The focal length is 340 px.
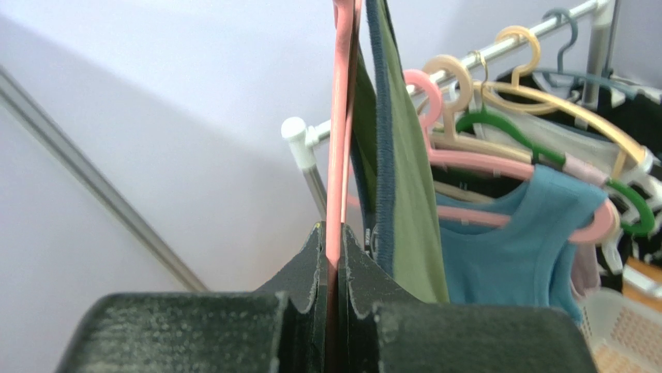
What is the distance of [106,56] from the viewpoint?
56.5cm

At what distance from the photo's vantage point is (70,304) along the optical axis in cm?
58.6

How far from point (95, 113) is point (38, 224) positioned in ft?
0.695

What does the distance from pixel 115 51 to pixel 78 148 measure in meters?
0.197

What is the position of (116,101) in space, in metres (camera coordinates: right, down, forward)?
(-0.396, -0.160, 0.600)

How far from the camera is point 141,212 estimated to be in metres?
0.713

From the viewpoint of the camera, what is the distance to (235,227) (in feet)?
2.646

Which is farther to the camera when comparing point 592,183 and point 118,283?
point 118,283

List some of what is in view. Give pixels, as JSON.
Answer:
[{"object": "hanger", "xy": [340, 117]}]

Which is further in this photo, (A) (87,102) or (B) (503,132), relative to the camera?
(A) (87,102)

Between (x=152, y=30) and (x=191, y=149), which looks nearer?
(x=152, y=30)

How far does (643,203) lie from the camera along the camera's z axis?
416 mm

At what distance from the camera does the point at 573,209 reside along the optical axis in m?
0.389

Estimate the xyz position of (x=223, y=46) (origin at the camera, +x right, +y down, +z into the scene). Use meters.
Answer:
(-0.206, -0.262, 0.611)

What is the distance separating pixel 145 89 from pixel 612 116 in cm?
74.1

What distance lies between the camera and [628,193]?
1.387ft

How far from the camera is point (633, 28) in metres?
0.782

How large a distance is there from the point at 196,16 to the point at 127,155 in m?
0.295
